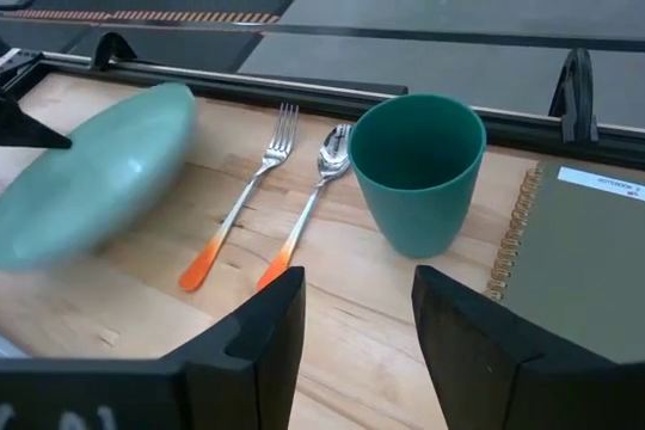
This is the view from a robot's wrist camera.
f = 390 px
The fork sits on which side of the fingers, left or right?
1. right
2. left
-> 2
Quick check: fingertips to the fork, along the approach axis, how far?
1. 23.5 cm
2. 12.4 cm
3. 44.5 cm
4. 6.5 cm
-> 1
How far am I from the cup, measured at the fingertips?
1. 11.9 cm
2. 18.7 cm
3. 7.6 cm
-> 2
